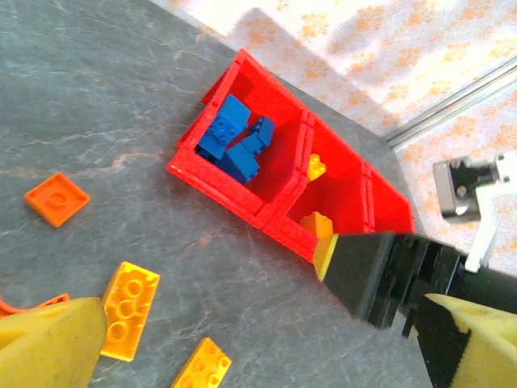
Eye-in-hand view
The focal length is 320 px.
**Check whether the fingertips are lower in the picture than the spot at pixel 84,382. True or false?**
false

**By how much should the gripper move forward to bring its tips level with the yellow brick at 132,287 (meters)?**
0.117

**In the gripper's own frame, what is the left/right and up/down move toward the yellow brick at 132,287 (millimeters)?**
left: 97 and down: 97

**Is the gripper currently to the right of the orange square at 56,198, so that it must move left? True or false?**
true

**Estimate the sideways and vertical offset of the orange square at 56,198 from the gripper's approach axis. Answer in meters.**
left: 0.157 and down: 0.037

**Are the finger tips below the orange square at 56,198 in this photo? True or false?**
true

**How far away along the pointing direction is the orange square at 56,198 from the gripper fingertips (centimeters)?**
14.8

